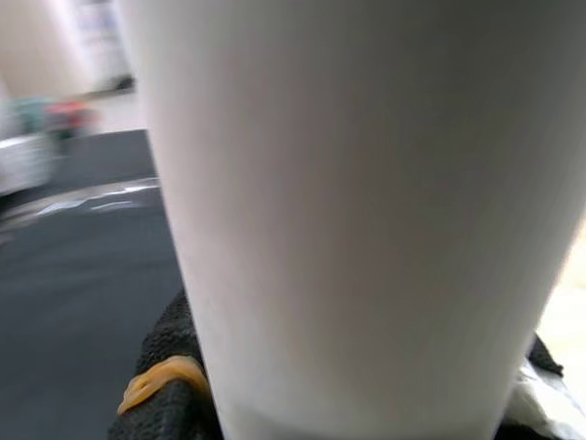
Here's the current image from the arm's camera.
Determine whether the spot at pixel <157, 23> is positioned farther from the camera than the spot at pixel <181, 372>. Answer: nope
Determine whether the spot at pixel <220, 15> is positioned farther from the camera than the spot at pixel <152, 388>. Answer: nope
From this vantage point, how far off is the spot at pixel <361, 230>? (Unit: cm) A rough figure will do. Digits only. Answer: 5
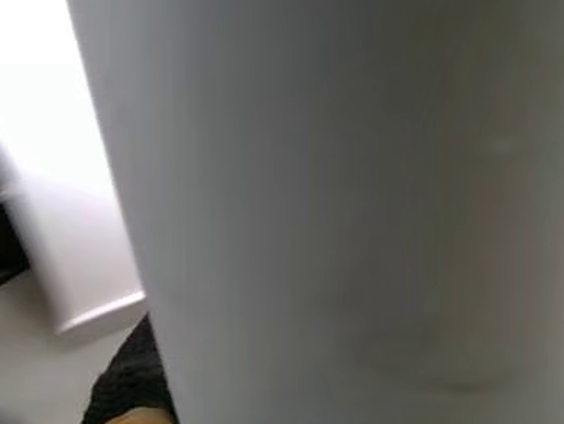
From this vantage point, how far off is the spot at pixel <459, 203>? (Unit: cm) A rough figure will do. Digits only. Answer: 4
